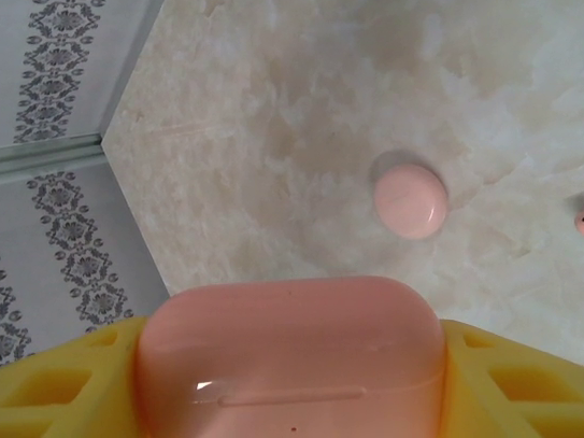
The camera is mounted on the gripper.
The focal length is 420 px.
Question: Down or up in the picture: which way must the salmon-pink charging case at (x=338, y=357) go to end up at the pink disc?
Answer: Up.

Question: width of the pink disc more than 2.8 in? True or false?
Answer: False.

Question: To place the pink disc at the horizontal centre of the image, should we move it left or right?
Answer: Left.

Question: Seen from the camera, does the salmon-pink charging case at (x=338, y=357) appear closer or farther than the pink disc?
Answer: Closer.

